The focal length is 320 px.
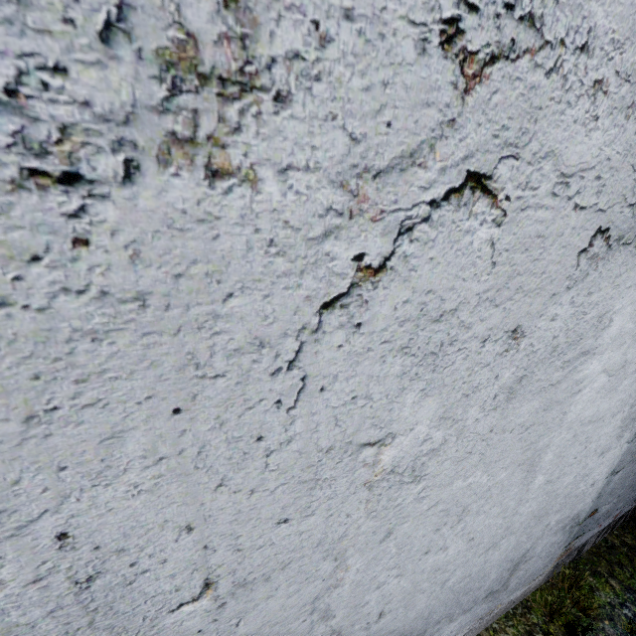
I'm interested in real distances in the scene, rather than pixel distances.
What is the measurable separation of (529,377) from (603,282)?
0.67m

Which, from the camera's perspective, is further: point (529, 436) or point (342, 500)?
point (529, 436)

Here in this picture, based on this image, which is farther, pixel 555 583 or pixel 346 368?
pixel 555 583

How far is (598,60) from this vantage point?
113cm

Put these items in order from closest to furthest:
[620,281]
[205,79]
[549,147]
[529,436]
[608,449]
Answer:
[205,79]
[549,147]
[620,281]
[529,436]
[608,449]

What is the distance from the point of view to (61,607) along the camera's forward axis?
108 cm

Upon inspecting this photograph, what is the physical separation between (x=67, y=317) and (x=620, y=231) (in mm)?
2397

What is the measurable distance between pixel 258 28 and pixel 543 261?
57.4 inches

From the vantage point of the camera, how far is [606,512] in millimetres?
4508

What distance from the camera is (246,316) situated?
0.95 m

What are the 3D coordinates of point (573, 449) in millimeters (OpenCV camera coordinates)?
(2224, 1144, 2764)

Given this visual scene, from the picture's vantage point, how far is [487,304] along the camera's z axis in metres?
1.42

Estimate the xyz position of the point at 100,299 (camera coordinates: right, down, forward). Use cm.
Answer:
(-52, -4, 77)

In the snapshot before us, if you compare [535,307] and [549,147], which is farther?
[535,307]

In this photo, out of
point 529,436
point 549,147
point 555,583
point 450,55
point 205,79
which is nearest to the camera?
point 205,79

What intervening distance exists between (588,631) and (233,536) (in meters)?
5.77

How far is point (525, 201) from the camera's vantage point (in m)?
1.26

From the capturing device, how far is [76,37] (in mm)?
582

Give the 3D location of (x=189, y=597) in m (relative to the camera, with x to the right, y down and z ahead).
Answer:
(-0.55, 1.19, 1.35)

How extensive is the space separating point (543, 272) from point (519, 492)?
2.05 meters

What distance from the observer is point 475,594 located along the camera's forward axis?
3271 mm

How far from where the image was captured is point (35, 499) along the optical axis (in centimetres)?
89

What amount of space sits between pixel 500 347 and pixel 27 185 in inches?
72.3
